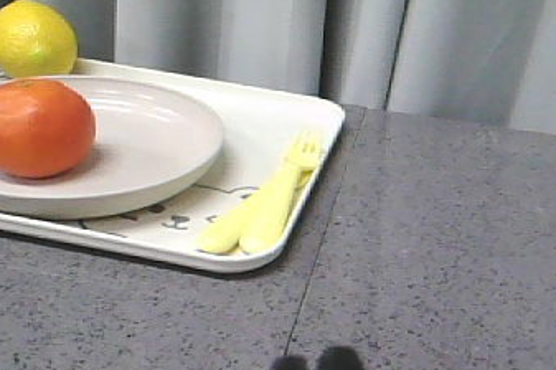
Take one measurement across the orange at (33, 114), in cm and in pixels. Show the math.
Real size ~ 6.2 cm
Opposite edges: (33, 80), (33, 177)
Size in pixels = 177 - 80 = 97 px
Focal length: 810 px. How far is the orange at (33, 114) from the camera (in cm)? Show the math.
Depth = focal length * real size / size in pixels = 810 * 6.2 / 97 = 51.8 cm
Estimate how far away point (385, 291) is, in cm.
44.8
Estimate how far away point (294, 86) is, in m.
0.721
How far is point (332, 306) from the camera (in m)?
0.432
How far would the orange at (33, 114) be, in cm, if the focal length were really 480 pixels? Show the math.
Depth = focal length * real size / size in pixels = 480 * 6.2 / 97 = 30.7 cm
